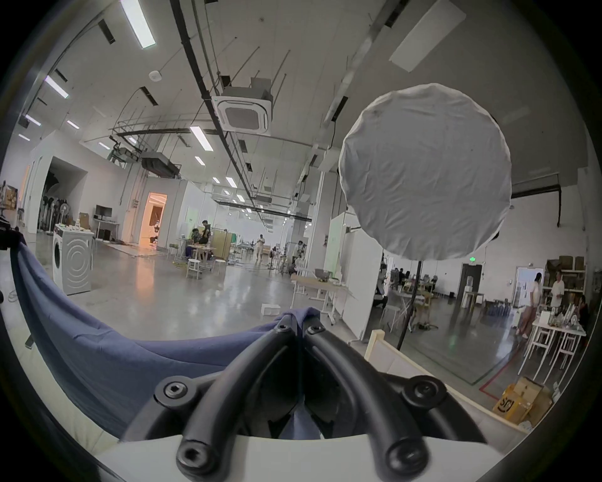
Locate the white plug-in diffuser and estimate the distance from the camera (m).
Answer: Not found
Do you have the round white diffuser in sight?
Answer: Yes
